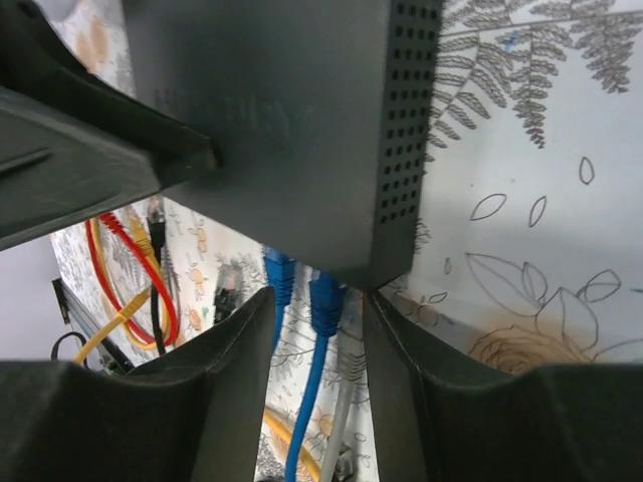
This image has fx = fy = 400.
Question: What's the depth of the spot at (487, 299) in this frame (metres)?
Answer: ~0.122 metres

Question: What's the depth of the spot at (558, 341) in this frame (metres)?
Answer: ~0.110 metres

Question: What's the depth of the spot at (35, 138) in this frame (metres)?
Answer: ~0.122 metres

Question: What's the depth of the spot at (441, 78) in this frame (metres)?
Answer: ~0.113 metres

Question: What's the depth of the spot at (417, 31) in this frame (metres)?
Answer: ~0.101 metres

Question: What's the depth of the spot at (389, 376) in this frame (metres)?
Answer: ~0.088 metres

